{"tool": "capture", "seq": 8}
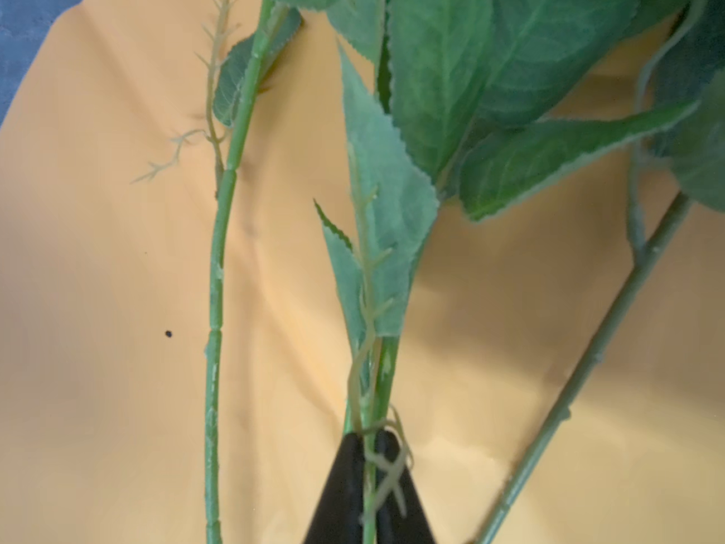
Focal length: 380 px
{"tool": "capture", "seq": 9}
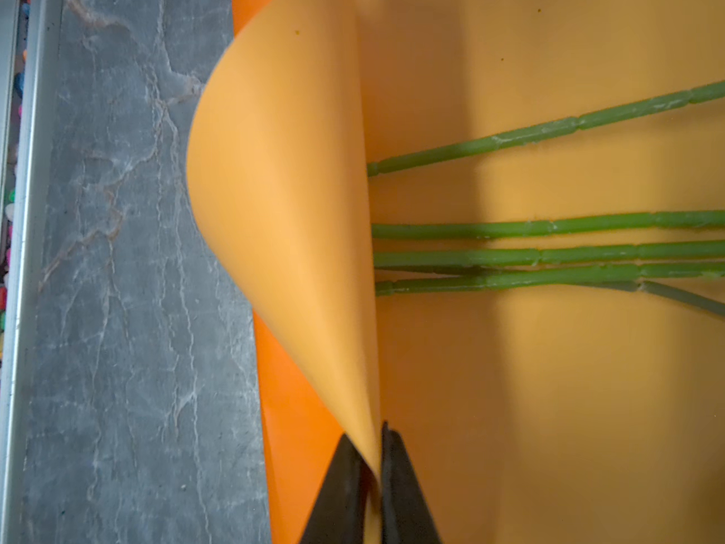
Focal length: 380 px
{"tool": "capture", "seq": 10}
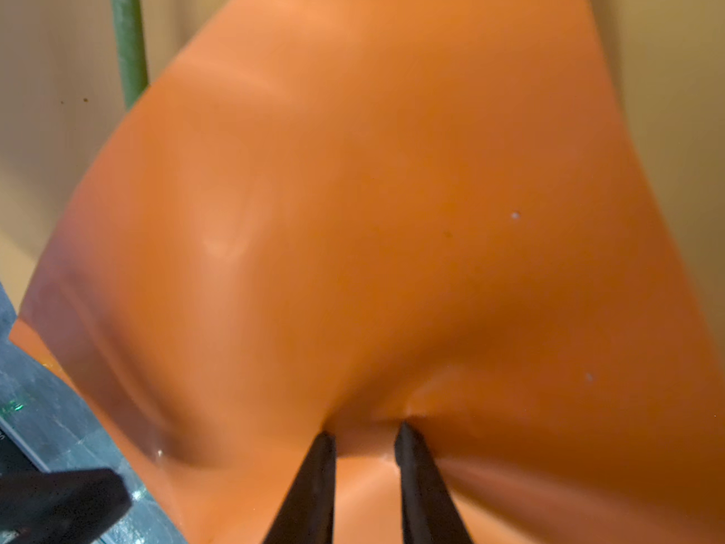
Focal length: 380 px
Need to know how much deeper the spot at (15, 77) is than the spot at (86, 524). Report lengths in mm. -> 25
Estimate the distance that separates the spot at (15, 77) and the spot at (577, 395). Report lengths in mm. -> 188
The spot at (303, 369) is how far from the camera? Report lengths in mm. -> 98
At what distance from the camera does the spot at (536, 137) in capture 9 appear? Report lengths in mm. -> 146
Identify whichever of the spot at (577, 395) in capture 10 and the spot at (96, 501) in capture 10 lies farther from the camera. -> spot at (96, 501) in capture 10
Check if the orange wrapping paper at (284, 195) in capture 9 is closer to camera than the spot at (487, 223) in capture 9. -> yep
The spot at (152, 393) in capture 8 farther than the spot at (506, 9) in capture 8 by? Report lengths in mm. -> 106
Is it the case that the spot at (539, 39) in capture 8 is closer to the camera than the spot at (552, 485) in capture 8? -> yep
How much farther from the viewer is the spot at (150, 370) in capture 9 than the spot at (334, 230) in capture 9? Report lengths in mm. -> 95
